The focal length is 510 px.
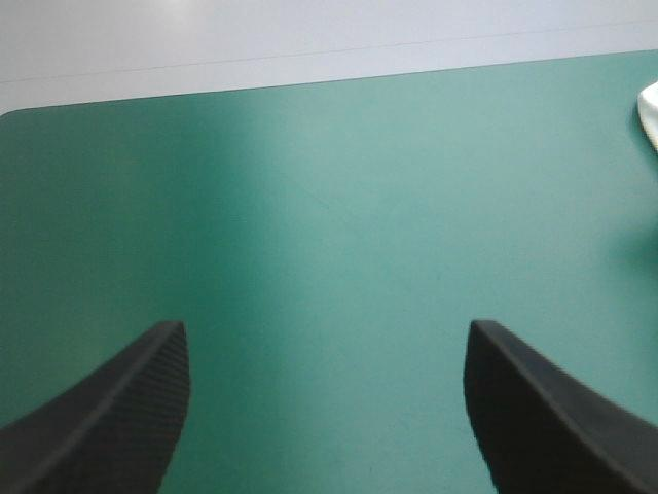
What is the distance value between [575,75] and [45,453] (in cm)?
79.4

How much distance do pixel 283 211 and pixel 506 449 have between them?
44.7 cm

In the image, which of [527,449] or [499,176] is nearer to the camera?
[527,449]

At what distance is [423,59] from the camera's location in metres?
0.762

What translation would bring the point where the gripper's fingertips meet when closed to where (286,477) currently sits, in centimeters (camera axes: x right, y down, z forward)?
(-2.8, 14.2, 22.8)

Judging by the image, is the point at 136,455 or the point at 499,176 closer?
the point at 136,455

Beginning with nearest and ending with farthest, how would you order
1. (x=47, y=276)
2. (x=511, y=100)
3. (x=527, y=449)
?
(x=527, y=449)
(x=47, y=276)
(x=511, y=100)

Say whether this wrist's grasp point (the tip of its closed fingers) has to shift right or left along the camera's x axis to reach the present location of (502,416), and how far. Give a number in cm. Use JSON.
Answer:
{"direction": "right", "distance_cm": 3.3}

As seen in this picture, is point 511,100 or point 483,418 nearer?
point 483,418

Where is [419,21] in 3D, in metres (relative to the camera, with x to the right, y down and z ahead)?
(0.144, -0.303, 0.771)

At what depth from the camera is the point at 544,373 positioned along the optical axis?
9.2cm

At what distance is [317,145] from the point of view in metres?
0.615

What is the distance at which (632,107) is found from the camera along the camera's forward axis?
660mm

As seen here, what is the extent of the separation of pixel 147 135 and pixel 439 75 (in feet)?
1.336

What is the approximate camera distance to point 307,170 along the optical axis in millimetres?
582

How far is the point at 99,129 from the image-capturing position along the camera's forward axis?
0.651 metres

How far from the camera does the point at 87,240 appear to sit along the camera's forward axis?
0.512 metres

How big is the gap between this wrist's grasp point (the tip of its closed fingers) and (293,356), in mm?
304

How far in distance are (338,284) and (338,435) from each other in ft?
0.450

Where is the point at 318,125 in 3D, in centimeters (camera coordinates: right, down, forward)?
(-0.8, -12.3, 64.7)

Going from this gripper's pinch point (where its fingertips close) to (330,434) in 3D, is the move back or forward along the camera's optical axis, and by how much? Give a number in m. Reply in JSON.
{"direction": "forward", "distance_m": 0.247}

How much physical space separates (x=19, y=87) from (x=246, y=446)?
1.983 feet

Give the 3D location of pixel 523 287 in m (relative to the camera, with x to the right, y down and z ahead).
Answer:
(0.178, 0.059, 0.458)

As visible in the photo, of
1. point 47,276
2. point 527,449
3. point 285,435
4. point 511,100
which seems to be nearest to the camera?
point 527,449

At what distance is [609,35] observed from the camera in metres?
0.793

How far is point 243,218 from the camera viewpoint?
52.8 centimetres

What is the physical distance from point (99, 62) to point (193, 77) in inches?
5.19
